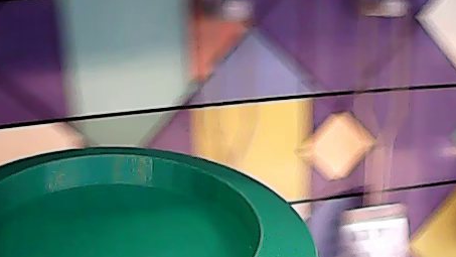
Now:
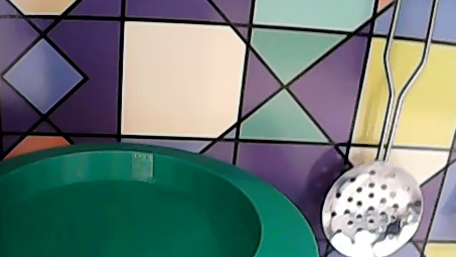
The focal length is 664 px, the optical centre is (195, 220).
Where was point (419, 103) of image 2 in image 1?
[258, 164]
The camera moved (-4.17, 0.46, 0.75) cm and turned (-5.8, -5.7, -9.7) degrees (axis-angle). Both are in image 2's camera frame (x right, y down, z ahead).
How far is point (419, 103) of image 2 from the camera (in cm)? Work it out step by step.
In image 1: (258, 164)
Lens distortion: too large to triangulate
Depth ~ 35.3 cm
